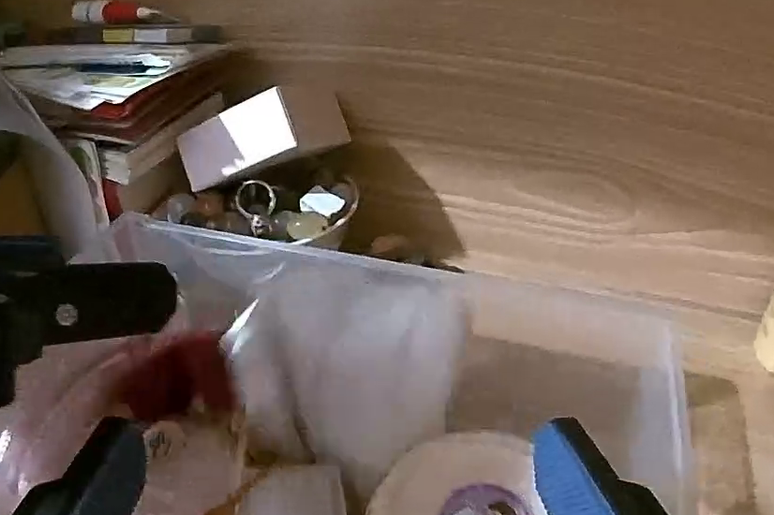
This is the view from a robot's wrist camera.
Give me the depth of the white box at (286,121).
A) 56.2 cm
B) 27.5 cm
B
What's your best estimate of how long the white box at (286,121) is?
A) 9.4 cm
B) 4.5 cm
A
